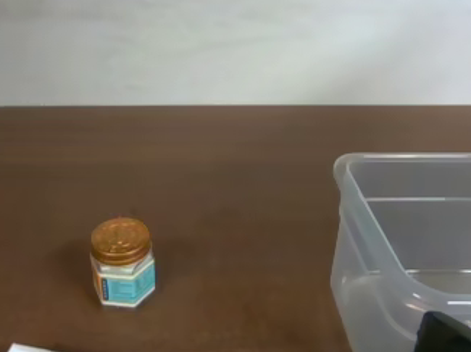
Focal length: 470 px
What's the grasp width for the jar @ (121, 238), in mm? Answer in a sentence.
The width of the jar @ (121, 238) is 41 millimetres.
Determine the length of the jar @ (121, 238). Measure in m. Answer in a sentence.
Tip to tip, the jar @ (121, 238) measures about 0.060 metres.
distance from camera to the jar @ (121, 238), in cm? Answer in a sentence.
Measured from the camera, the jar @ (121, 238) is 30.9 centimetres away.
